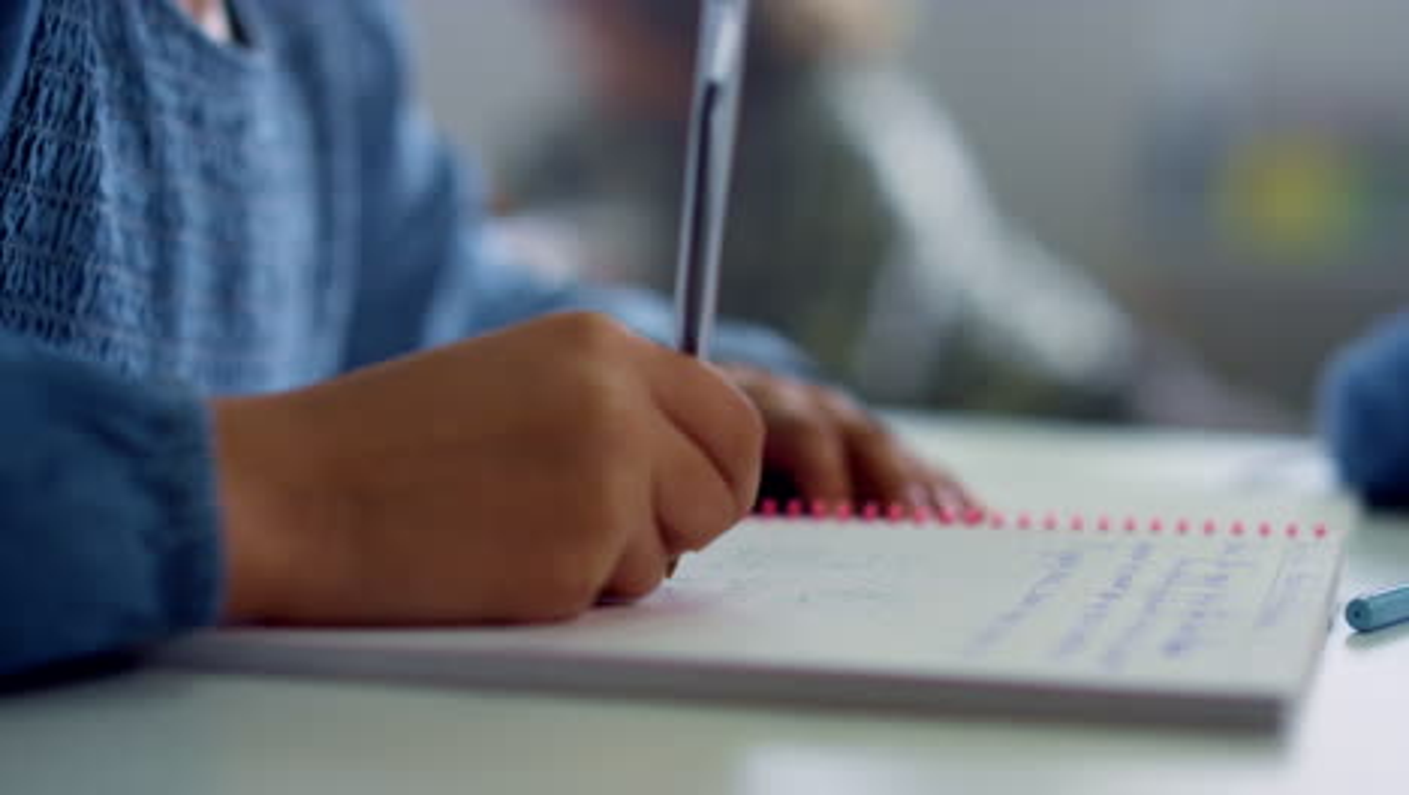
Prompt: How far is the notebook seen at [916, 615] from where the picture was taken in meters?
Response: Around 0.44 metres.

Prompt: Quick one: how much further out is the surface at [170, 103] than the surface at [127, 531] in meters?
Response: The surface at [170, 103] is 0.19 metres farther back.

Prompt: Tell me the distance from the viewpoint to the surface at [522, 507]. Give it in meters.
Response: 0.43 metres from the camera.

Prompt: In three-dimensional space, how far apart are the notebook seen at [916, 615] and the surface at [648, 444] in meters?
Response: I get 0.05 metres.

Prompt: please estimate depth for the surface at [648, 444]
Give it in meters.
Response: Its depth is about 0.43 metres.

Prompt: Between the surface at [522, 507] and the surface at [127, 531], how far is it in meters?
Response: About 0.06 metres, straight-line.

